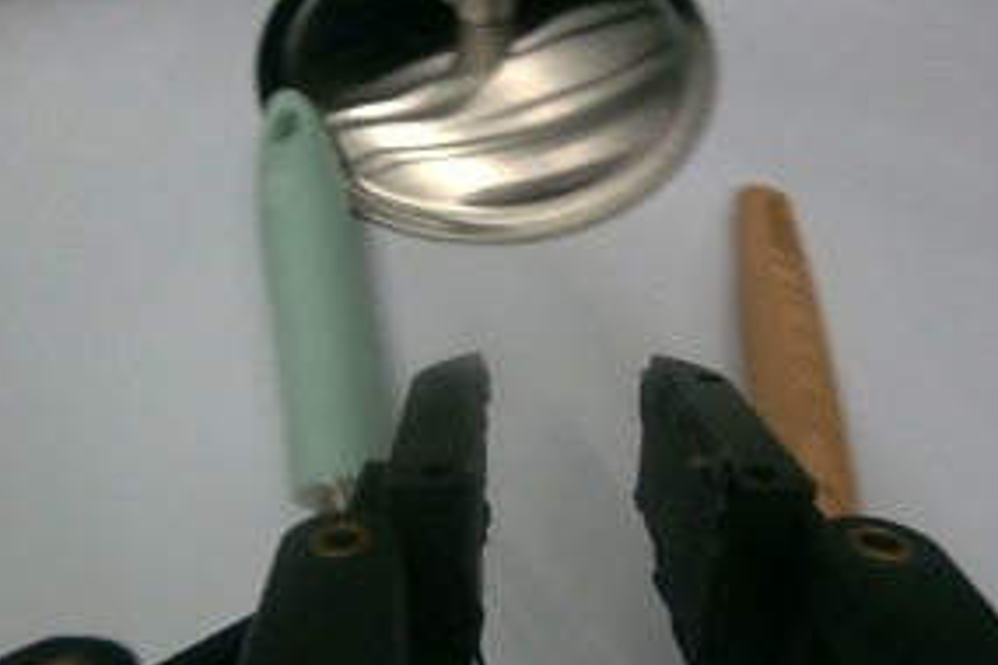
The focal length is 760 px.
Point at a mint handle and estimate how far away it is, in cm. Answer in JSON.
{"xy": [320, 316], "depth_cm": 19.0}
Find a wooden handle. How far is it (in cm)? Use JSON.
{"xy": [793, 348], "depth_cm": 18.1}
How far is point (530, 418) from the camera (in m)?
0.20
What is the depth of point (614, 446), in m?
0.20
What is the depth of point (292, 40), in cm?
24.7
